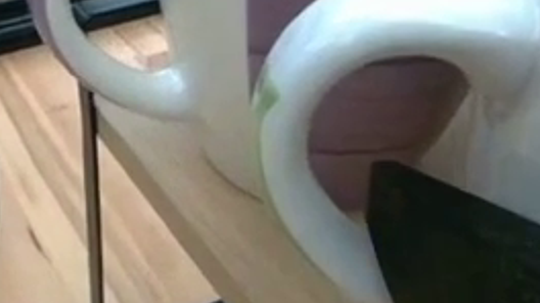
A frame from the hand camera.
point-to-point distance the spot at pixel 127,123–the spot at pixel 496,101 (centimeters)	12.7
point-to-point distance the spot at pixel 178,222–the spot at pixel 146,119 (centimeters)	3.8
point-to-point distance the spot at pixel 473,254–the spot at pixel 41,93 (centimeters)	42.8
